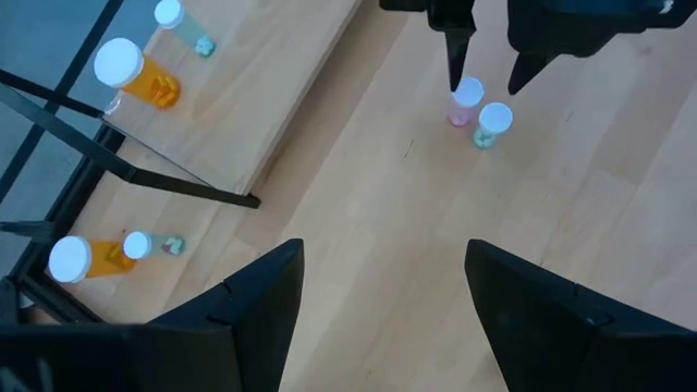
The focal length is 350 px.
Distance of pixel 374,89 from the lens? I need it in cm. Approx. 38.7 centimeters
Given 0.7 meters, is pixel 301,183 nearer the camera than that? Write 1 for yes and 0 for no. 1
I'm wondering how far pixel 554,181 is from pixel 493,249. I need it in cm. Approx. 29.7 centimeters
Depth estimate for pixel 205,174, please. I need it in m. Approx. 0.359 meters
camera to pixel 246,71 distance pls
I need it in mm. Approx. 368 millimeters
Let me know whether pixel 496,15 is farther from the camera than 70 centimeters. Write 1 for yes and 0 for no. 0
